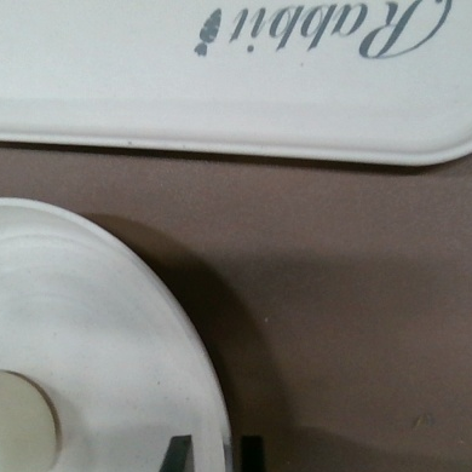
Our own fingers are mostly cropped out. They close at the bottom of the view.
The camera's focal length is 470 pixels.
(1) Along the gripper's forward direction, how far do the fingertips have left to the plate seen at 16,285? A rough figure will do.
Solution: 49 mm from the fingertips.
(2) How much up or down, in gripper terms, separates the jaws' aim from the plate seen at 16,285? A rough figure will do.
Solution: Around 58 mm up, I think.
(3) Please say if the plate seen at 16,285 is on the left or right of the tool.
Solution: It's left for the plate seen at 16,285.
